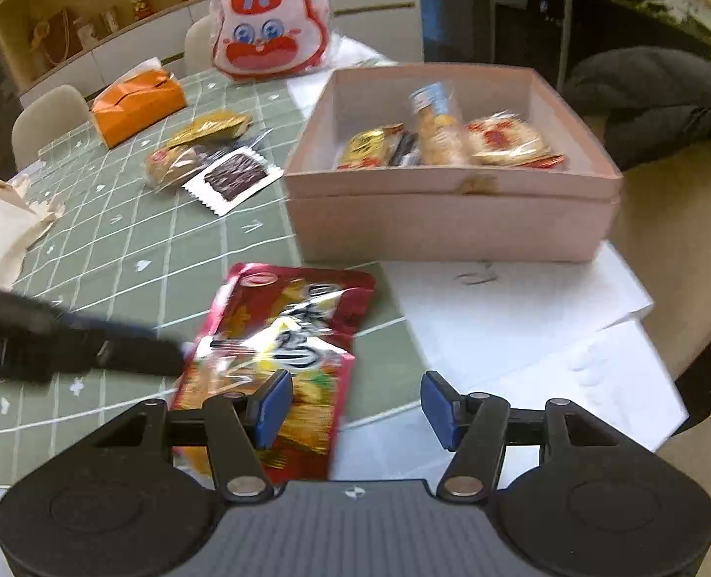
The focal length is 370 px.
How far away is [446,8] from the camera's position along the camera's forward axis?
250.7cm

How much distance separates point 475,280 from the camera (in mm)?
215

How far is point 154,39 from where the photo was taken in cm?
98.5

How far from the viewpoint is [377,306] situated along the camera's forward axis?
211mm

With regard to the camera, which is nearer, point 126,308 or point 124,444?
point 124,444

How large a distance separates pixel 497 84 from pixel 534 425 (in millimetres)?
330

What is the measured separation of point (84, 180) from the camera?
0.410 meters

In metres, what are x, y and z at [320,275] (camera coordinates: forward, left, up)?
(0.217, 0.020, 0.008)

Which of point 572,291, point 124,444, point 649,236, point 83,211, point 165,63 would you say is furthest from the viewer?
point 165,63

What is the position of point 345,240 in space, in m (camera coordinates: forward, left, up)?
(0.226, 0.006, 0.029)

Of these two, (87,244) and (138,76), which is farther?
(138,76)

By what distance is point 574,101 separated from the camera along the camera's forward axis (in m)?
0.467

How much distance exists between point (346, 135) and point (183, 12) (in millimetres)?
1217

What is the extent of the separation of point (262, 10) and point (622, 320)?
594 mm

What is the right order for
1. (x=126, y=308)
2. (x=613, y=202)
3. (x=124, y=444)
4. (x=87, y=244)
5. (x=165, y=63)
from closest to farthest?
(x=124, y=444) → (x=613, y=202) → (x=126, y=308) → (x=87, y=244) → (x=165, y=63)

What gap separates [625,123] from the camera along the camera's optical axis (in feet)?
1.259

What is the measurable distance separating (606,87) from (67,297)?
71.7cm

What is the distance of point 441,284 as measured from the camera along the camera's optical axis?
0.216m

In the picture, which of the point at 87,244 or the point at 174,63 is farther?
the point at 174,63

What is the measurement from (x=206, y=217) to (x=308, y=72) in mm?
365

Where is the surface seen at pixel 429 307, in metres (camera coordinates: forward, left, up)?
(0.207, -0.042, -0.011)

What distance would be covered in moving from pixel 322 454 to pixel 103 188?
1.401 ft

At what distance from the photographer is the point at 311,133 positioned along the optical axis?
24.6 cm
